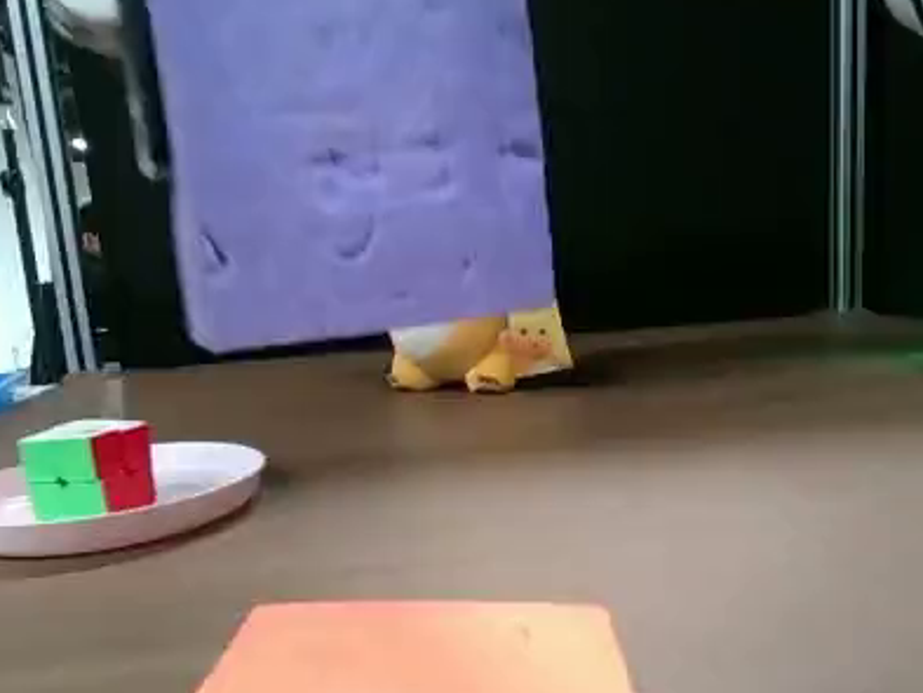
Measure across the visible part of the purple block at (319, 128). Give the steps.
Real span ≈ 10.1 cm
Edges: (172, 145), (536, 105)
Span in the image = √((536 − 172)² + (145 − 105)²) = 366 px
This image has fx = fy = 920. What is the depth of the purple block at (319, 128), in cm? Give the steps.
Distance from the camera = focal length × real span ÷ span in the image = 920 × 10.1 ÷ 366 = 25.4 cm
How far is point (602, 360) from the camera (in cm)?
104.9
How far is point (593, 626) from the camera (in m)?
0.140
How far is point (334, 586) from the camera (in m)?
0.390
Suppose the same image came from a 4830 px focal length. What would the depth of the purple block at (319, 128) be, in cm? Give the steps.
Distance from the camera = focal length × real span ÷ span in the image = 4830 × 10.1 ÷ 366 = 133.3 cm
